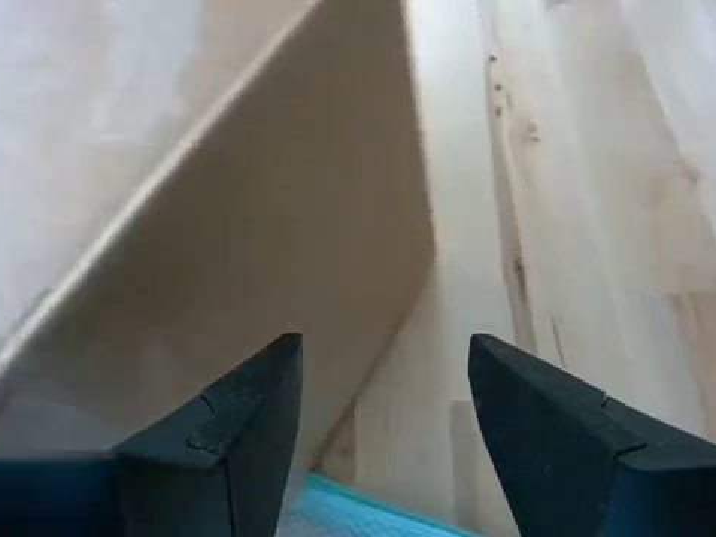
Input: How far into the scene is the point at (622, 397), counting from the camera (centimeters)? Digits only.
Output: 21.2
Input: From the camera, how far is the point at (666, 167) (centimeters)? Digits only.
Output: 26.1
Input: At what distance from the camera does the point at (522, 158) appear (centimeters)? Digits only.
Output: 28.1
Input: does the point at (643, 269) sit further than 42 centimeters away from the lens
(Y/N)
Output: N
